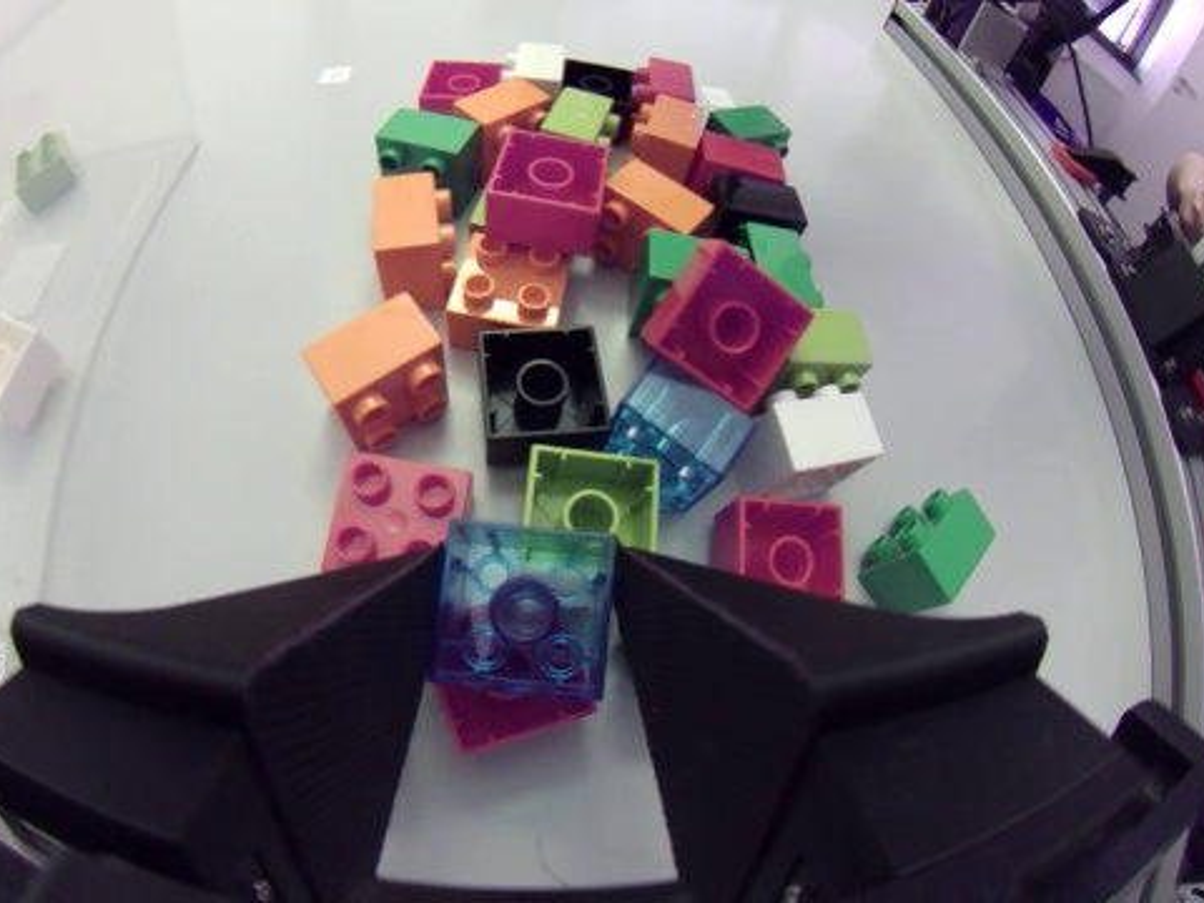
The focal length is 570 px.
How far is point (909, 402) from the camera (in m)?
0.18
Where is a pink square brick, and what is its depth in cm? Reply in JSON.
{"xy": [728, 324], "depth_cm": 13.7}
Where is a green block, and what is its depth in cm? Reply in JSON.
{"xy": [593, 490], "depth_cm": 14.0}
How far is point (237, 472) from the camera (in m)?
0.15
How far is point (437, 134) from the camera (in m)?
0.17
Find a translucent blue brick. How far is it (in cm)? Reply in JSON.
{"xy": [528, 578], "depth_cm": 10.4}
